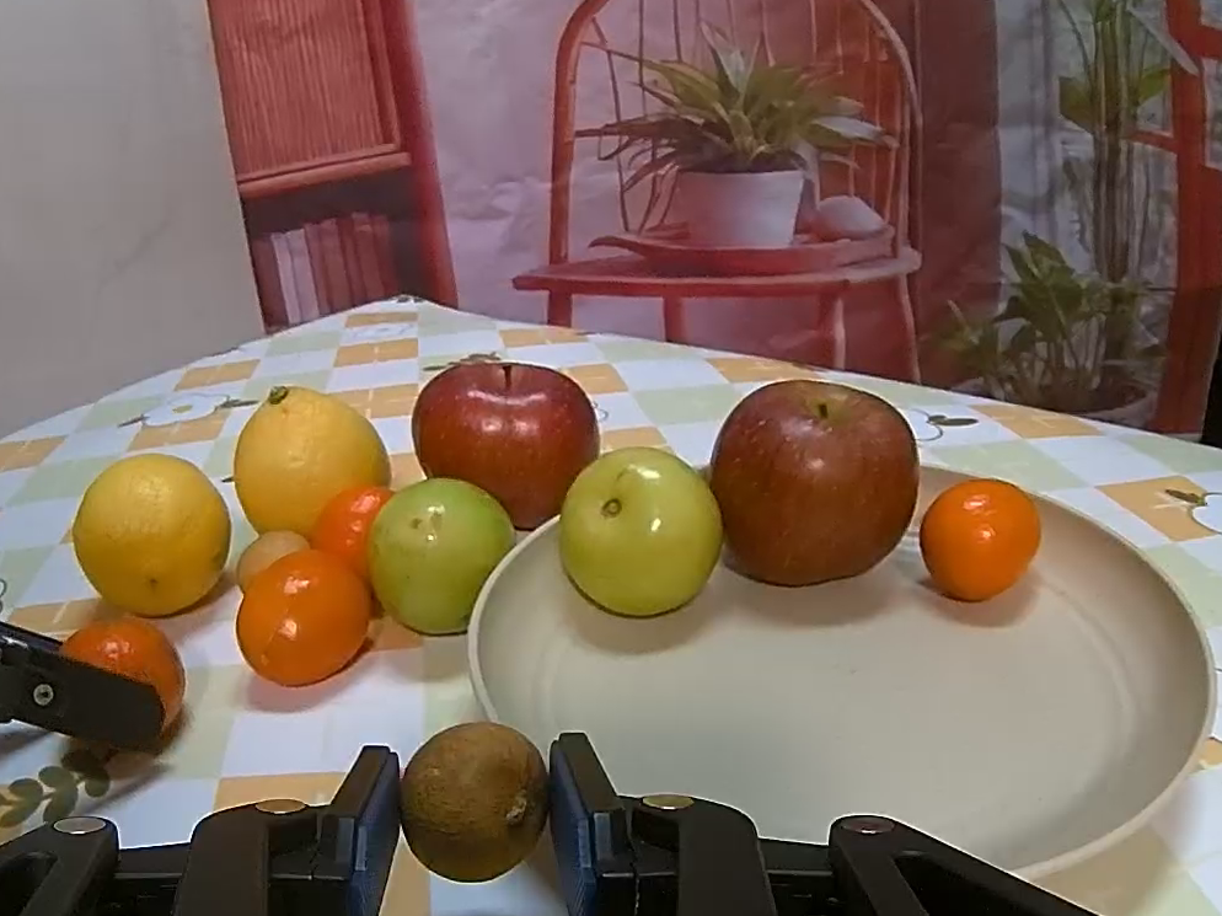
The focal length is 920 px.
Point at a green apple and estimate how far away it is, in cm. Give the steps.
Pixel: (639, 528)
Opposite edges: (641, 446), (641, 617)
Apparent size = 617 − 446 = 171 px
Actual size ≈ 4.9 cm
Distance = focal length × actual size ÷ apparent size = 920 × 4.9 ÷ 171 = 26.4 cm
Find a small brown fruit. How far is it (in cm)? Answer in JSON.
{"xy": [475, 814], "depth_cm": 13.4}
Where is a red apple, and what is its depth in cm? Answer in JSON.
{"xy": [812, 497], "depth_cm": 24.2}
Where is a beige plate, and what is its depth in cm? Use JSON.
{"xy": [947, 749], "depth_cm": 19.8}
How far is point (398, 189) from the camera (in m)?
0.888
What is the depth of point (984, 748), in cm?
19.5
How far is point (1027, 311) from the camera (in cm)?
93.4
